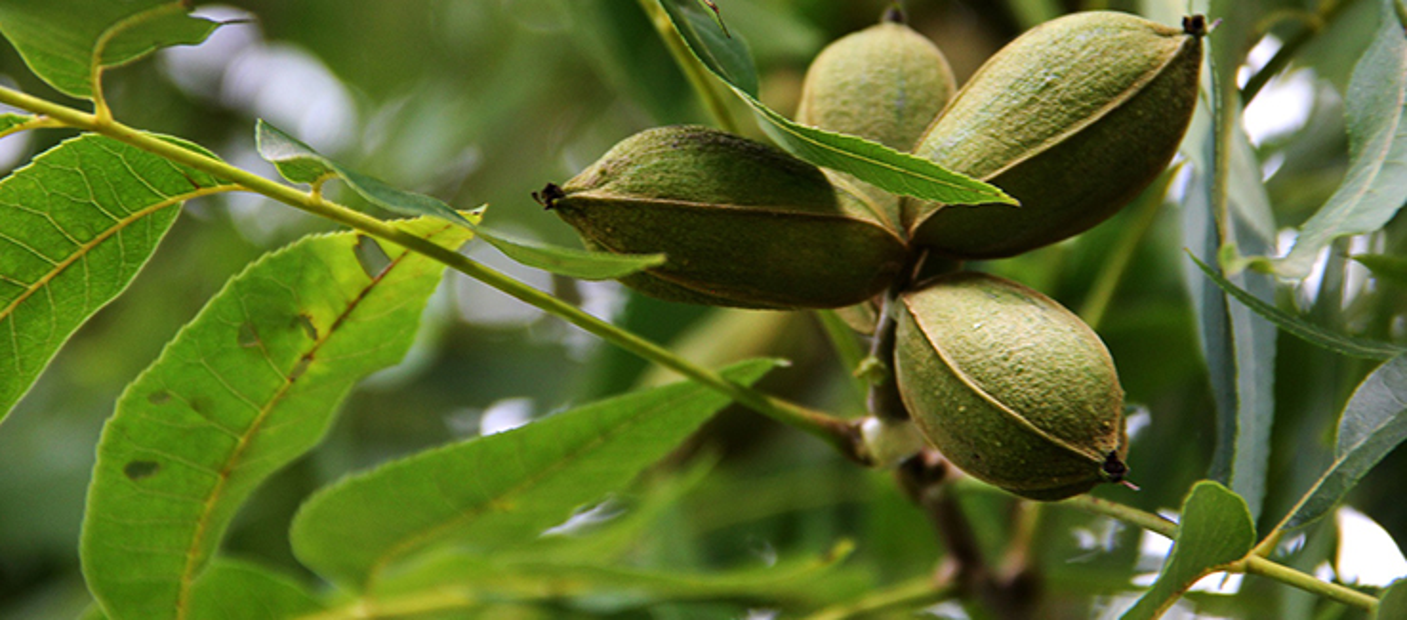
**Question:** What's the distance from my viewpoint to the drooping narrow leaf at pixel (1207, 237)? A rough figure will do. Answer in a sentence.
**Answer:** Relative to the camera, the drooping narrow leaf at pixel (1207, 237) sits at a depth of 10 in.

**Question:** Guess how far the leaf stem at pixel (1236, 567) is from the lens. A rough figure will do. Answer in a sentence.
**Answer:** The leaf stem at pixel (1236, 567) has a depth from the camera of 9 in.

**Question:** Check whether the distance from the camera to the blurred leaf at pixel (496, 483) is below 20 in.
**Answer:** yes

**Question:** How far back is pixel (597, 18) relative to pixel (1081, 437), as seen by the camera? A rough figure will do. Answer in a sentence.
**Answer:** The depth of pixel (597, 18) minus the depth of pixel (1081, 437) comes out to 4 in.

**Question:** Looking at this photo, what's the depth of the pecan nut in green husk at pixel (729, 222)? A rough figure will do. Answer in a sentence.
**Answer:** The pecan nut in green husk at pixel (729, 222) lies at roughly 9 in from the camera.

**Question:** Is pixel (839, 151) less than 5.6 in out from the lens?
**Answer:** no

**Question:** Estimate how far from the lens pixel (1087, 399) is. A rough figure will do. Answer in a sentence.
**Answer:** Looking through the camera, pixel (1087, 399) is about 9 in away.

**Question:** Estimate the true distance between the leaf stem at pixel (1236, 567) and the blurred leaf at pixel (496, 483). A rough figure will do. Answer in a sentence.
**Answer:** Measured in 3D, the distance from the leaf stem at pixel (1236, 567) to the blurred leaf at pixel (496, 483) is 5 in.

